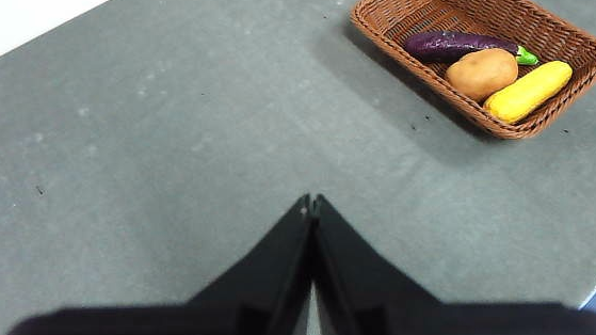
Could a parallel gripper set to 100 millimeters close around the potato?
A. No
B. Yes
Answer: B
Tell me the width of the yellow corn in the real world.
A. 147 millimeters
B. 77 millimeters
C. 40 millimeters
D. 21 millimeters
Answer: C
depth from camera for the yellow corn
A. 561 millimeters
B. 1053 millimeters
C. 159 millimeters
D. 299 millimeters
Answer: A
